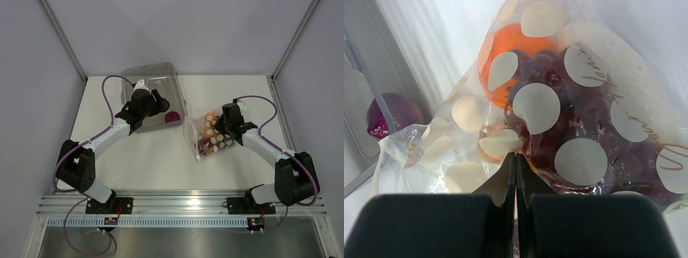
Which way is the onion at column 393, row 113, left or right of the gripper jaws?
left
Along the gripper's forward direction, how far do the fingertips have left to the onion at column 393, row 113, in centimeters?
8.1 centimeters
